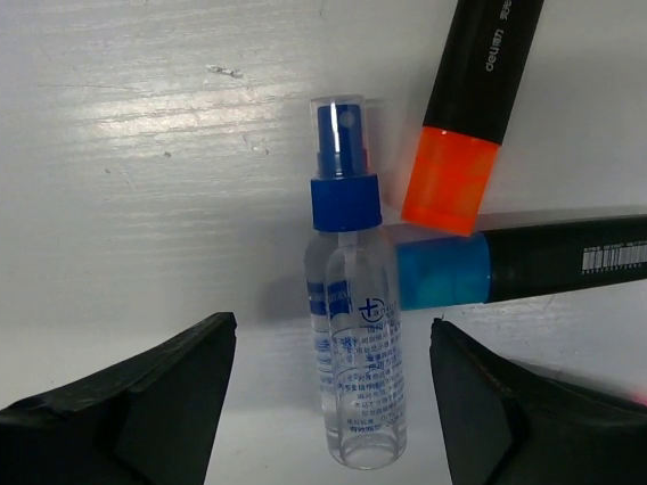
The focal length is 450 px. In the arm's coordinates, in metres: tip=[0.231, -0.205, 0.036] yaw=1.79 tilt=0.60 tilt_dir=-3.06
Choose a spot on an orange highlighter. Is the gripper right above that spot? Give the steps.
Orange highlighter: pixel (492, 31)
Spot straight below the gripper: (329, 327)
Offset right in the picture ≈ 0.051 m
Offset up in the picture ≈ 0.091 m
Picture right, in the arm's axes = (cos(yaw), sin(yaw)) = (cos(1.79), sin(1.79)) = (-0.217, 0.976)
Picture up, in the arm's axes = (-sin(yaw), cos(yaw)) = (-0.976, -0.217)
Move = offset right × picture right + offset up × picture up = 0.051 × (-0.217, 0.976) + 0.091 × (-0.976, -0.217) = (-0.100, 0.030) m
Target = tip + move = (0.231, -0.205) + (-0.100, 0.030) = (0.131, -0.175) m
Distance to move = √((-0.100)² + 0.030²) = 0.104 m
Lined up (within 0.02 m)? 0.104 ≥ 0.02, so no
